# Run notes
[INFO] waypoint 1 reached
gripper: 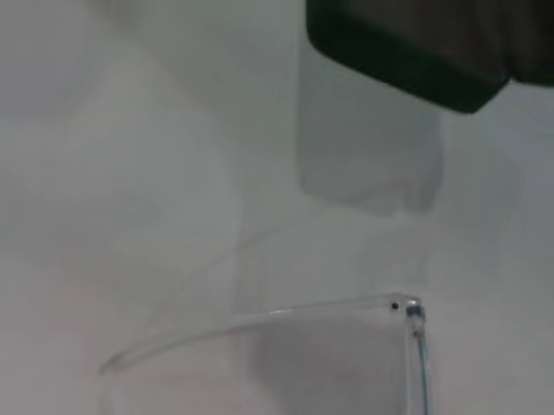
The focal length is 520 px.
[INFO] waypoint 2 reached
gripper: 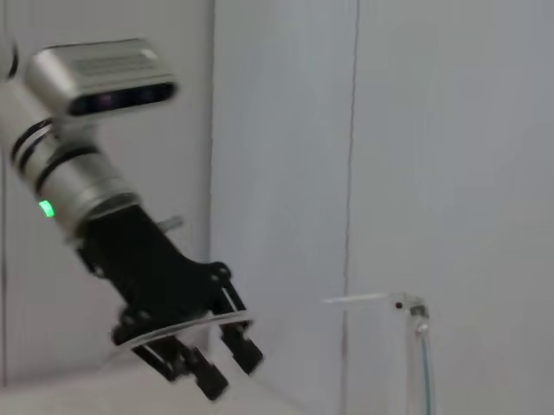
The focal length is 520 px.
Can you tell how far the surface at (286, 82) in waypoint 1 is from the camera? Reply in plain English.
From the lens, the surface at (286, 82) in waypoint 1 is about 33.2 cm away.

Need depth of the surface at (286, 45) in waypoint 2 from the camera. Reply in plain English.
The surface at (286, 45) in waypoint 2 is at a depth of 81.3 cm.

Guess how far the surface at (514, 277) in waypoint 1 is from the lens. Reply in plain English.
The image puts the surface at (514, 277) in waypoint 1 at a depth of 35.6 cm.

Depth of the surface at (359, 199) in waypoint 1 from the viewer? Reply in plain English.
Looking through the camera, the surface at (359, 199) in waypoint 1 is about 33.4 cm away.

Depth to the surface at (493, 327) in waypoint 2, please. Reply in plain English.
The distance between the camera and the surface at (493, 327) in waypoint 2 comes out to 50.8 cm.

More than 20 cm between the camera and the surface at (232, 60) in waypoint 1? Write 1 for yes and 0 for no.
1

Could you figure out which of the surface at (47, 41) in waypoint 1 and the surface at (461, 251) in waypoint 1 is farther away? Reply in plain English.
From the camera's viewpoint, the farther of the surface at (47, 41) in waypoint 1 and the surface at (461, 251) in waypoint 1 is the surface at (461, 251) in waypoint 1.

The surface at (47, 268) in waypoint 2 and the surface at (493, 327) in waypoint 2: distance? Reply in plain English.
Between the surface at (47, 268) in waypoint 2 and the surface at (493, 327) in waypoint 2, the distance is 73.4 cm.

